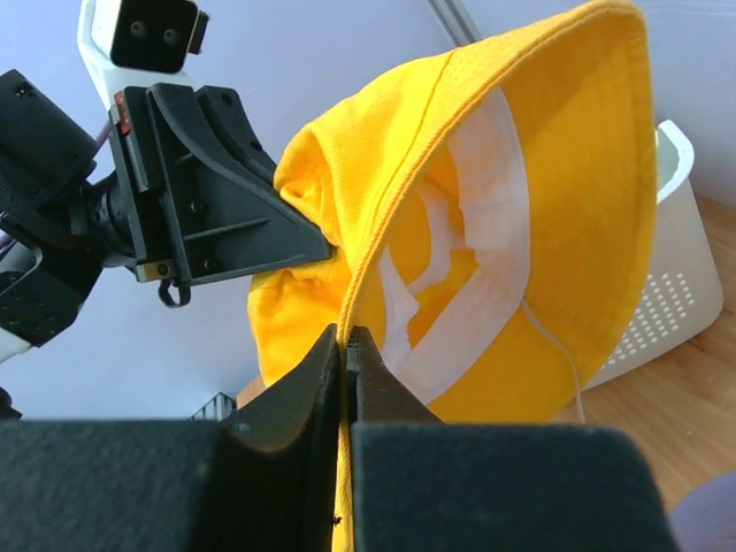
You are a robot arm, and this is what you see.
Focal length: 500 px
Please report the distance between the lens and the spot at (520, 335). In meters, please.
0.232 m
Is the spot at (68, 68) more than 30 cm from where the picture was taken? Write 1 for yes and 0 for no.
1
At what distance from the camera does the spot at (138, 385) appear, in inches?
34.9 in
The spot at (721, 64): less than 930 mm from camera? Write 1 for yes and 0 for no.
1
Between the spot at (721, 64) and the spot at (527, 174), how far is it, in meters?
0.307 m
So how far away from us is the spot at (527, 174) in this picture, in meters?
0.200 m
